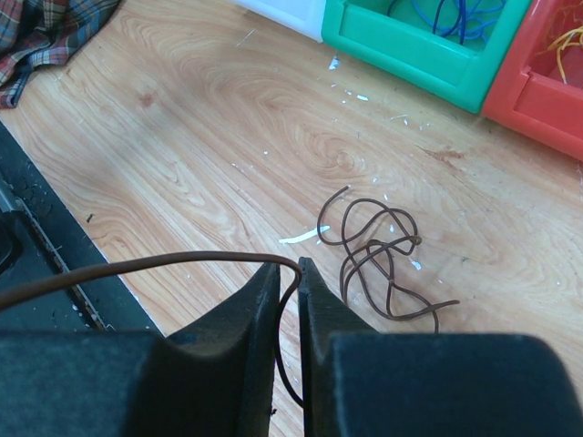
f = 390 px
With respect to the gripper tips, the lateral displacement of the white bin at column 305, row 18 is 5 mm to the right.
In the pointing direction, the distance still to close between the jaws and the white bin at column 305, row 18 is 201 mm.
